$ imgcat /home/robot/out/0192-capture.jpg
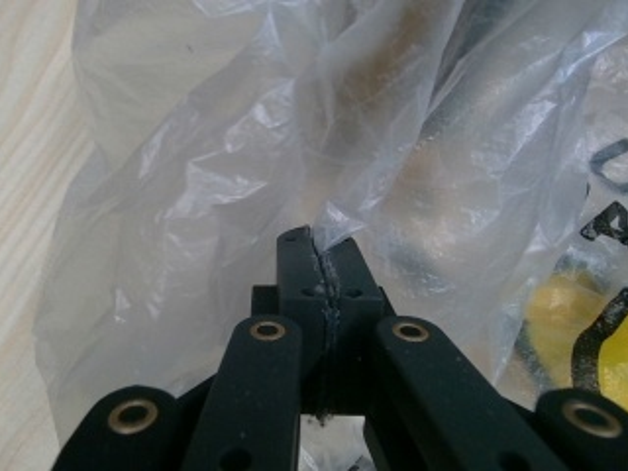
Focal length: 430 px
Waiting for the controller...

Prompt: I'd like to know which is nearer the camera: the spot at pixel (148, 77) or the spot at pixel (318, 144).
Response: I'd say the spot at pixel (318, 144).

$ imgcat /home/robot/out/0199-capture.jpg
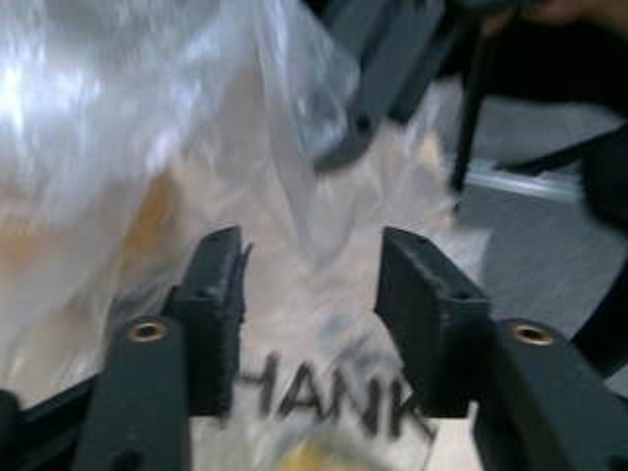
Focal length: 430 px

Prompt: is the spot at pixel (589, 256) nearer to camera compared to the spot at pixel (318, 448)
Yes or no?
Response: no

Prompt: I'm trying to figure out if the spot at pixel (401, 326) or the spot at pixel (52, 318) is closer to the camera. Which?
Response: Closer: the spot at pixel (401, 326)

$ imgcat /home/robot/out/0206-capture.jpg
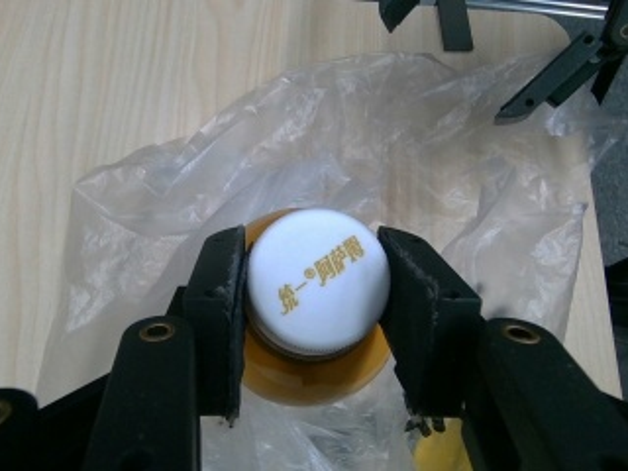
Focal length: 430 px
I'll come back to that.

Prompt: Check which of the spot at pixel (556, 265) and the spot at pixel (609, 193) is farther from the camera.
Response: My answer is the spot at pixel (609, 193).

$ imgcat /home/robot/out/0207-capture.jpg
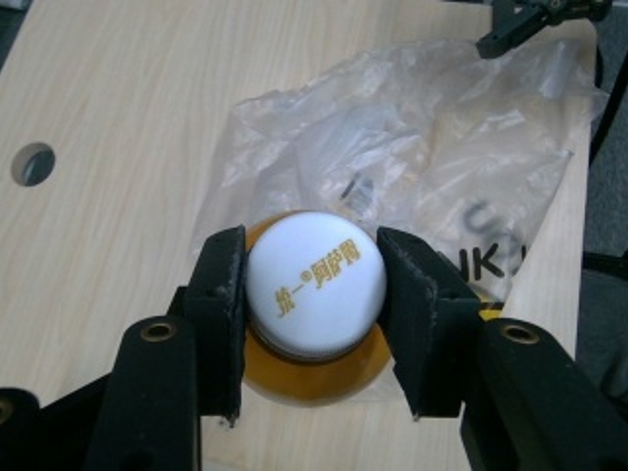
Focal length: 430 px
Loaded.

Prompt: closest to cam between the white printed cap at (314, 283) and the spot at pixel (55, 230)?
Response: the white printed cap at (314, 283)

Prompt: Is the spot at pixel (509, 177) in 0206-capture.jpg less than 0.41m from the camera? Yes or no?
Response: yes

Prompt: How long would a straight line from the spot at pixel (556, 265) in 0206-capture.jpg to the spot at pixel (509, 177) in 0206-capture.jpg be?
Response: Around 0.056m, point to point.

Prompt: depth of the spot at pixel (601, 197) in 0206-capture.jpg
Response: I'd say 1.034m.

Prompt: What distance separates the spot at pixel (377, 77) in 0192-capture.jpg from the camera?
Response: 0.143m.

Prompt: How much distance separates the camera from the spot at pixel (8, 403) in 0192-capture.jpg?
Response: 0.139m.

